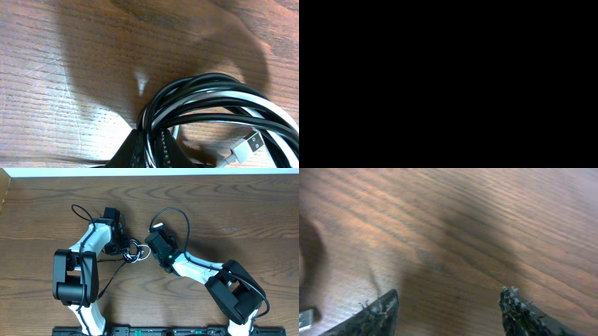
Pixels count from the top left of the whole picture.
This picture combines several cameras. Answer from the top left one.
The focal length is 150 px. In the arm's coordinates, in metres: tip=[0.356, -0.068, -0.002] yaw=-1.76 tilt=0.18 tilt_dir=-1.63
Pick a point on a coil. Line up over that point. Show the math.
Coil: pixel (210, 100)
Spot straight below the gripper: (149, 137)
Error right in the picture: about 0.030 m
Error up in the picture: about 0.031 m
Picture right, in the arm's axes = (cos(yaw), sin(yaw)) = (cos(-1.76), sin(-1.76)) = (-0.188, -0.982)
Picture up, in the arm's axes = (-sin(yaw), cos(yaw)) = (0.982, -0.188)
Move = error right * picture right + error up * picture up = 0.030 * (-0.188, -0.982) + 0.031 * (0.982, -0.188) = (0.025, -0.035) m
Goal = tip + move = (0.356, -0.068) + (0.025, -0.035) = (0.381, -0.103) m
Distance to move = sqrt(0.025^2 + (-0.035)^2) = 0.043 m
Lined up to begin with (within 0.02 m)? 0.043 >= 0.02, so no
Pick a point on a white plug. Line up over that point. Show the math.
White plug: pixel (245, 147)
Spot straight below the gripper: (149, 137)
Error right in the picture: about 0.072 m
Error up in the picture: about -0.018 m
Picture right, in the arm's axes = (cos(yaw), sin(yaw)) = (cos(-1.76), sin(-1.76)) = (-0.188, -0.982)
Picture up, in the arm's axes = (-sin(yaw), cos(yaw)) = (0.982, -0.188)
Move = error right * picture right + error up * picture up = 0.072 * (-0.188, -0.982) + (-0.018) * (0.982, -0.188) = (-0.031, -0.067) m
Goal = tip + move = (0.356, -0.068) + (-0.031, -0.067) = (0.325, -0.135) m
Distance to move = sqrt((-0.031)^2 + (-0.067)^2) = 0.074 m
Lined up to begin with (within 0.02 m)? 0.074 >= 0.02, so no
